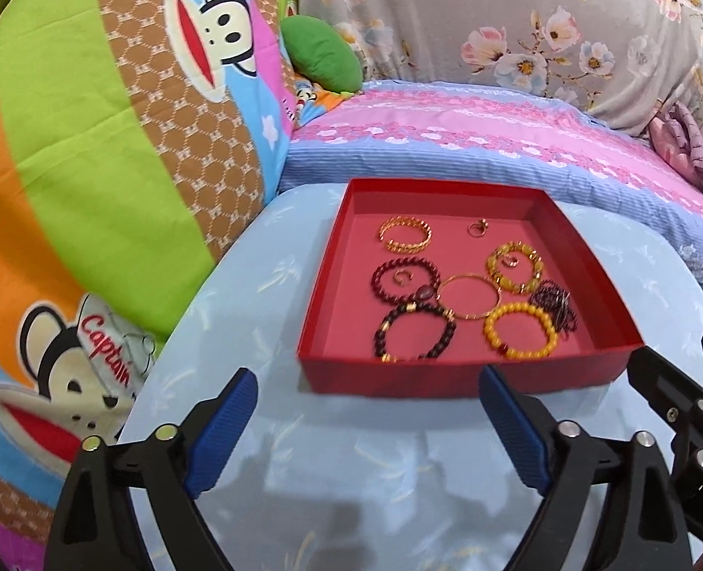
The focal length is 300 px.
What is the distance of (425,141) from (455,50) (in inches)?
30.64

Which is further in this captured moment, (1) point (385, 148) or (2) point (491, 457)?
(1) point (385, 148)

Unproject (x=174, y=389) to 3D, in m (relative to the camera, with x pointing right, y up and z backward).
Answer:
(-0.144, -0.083, -0.205)

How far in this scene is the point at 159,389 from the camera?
0.204m

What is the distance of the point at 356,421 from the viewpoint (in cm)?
18.6

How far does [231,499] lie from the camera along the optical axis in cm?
14.6

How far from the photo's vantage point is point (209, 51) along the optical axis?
269 millimetres

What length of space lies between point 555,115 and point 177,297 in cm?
112.4

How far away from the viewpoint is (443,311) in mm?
240

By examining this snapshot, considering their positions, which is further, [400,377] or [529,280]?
[529,280]

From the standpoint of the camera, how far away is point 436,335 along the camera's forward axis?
22.9 cm

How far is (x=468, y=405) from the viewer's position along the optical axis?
7.24 inches

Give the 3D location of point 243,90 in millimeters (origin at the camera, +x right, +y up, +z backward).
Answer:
(-151, 266, -334)

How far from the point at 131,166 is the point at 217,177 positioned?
11.3 centimetres

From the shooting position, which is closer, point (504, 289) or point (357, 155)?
point (504, 289)

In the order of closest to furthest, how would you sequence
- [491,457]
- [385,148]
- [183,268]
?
[491,457] < [183,268] < [385,148]

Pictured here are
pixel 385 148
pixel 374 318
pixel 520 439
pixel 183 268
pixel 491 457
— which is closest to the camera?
pixel 520 439

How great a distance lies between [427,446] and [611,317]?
0.591ft

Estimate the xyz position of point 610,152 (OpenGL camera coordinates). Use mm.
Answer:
(681, 353, -523)

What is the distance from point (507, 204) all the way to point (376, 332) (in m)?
0.239

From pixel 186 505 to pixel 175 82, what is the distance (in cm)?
36.6

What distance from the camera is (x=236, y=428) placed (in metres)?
0.093

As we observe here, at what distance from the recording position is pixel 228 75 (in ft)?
1.009
